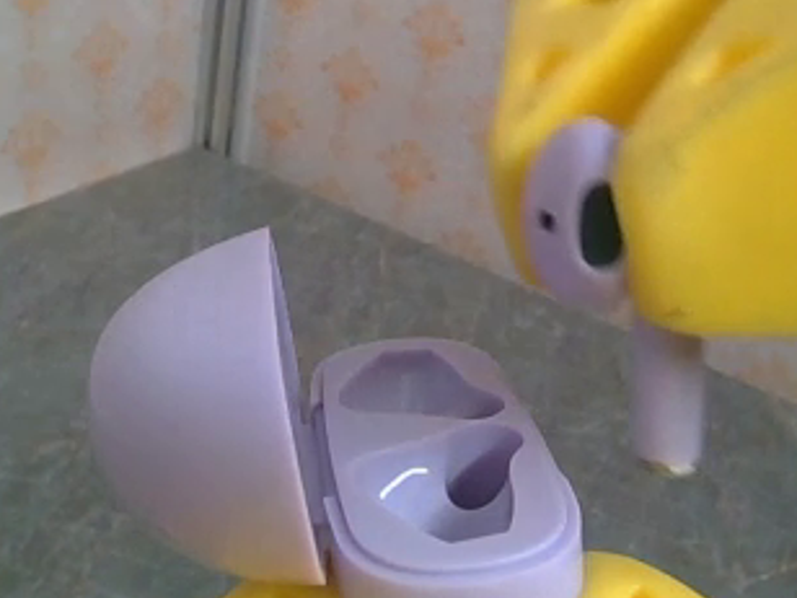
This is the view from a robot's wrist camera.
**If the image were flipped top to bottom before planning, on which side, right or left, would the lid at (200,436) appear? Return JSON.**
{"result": "left"}

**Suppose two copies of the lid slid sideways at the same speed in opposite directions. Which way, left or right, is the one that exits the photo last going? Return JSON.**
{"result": "right"}

